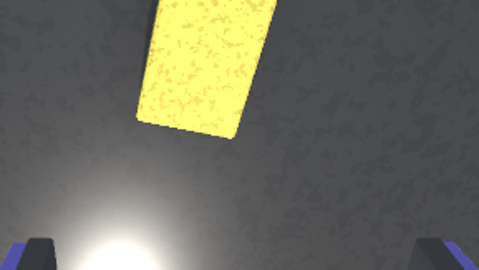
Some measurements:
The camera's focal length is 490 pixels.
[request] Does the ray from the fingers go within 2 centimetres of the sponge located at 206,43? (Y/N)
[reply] Y
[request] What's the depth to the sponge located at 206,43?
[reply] 24.9 centimetres
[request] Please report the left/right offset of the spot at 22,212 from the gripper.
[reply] 11.6 centimetres left
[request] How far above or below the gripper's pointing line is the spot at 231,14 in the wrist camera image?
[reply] 2.0 centimetres up
